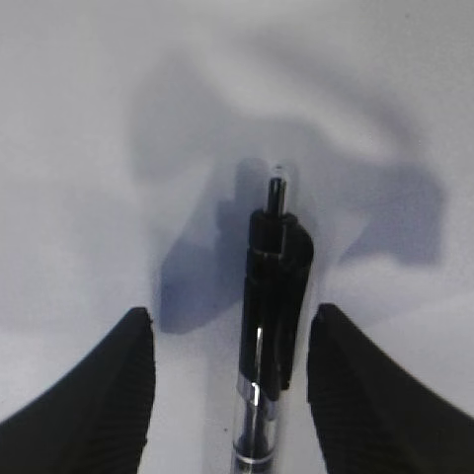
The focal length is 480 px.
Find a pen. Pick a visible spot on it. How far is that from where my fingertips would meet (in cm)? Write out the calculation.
Where the fingertips would meet: pixel (228, 320), depth ≈ 12.1 cm
Pen: pixel (280, 251), depth ≈ 11.5 cm
Forward = object depth - fingertip depth = 11.5 - 12.1 = -0.6 cm
Right of the fingertips ≈ 1.3 cm
Down from the fingertips ≈ -1.8 cm
Total distance = sqrt(forward^2 + right^2 + down^2) = sqrt((-0.6)^2 + 1.3^2 + (-1.8)^2) = 2.3 cm
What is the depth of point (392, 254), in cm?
12.2
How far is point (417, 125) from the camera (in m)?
0.113
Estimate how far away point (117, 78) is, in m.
0.113
